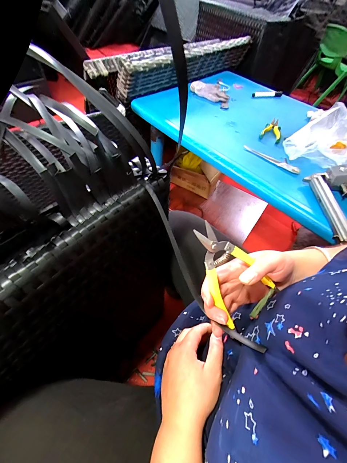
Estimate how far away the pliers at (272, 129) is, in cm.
78.0
